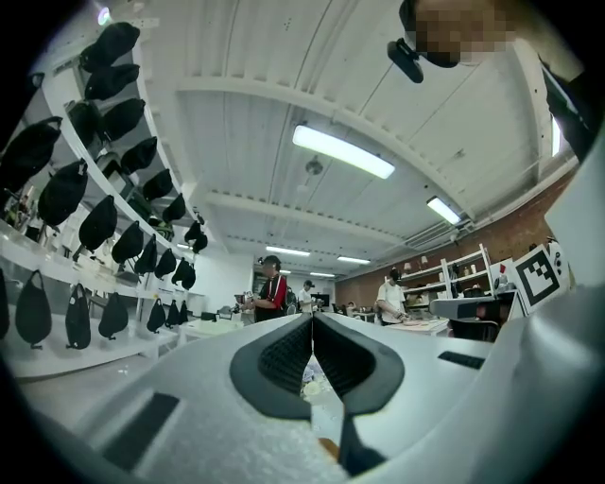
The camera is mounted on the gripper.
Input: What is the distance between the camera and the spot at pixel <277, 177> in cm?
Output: Approximately 205 centimetres
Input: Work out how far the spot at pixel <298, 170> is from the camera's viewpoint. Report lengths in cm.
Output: Approximately 192 centimetres
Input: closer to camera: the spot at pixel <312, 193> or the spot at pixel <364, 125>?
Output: The spot at pixel <364, 125>
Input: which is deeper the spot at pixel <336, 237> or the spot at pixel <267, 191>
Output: The spot at pixel <336, 237>
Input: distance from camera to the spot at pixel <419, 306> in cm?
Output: Approximately 288 centimetres
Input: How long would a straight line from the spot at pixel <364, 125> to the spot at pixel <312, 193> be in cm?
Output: Approximately 136 centimetres
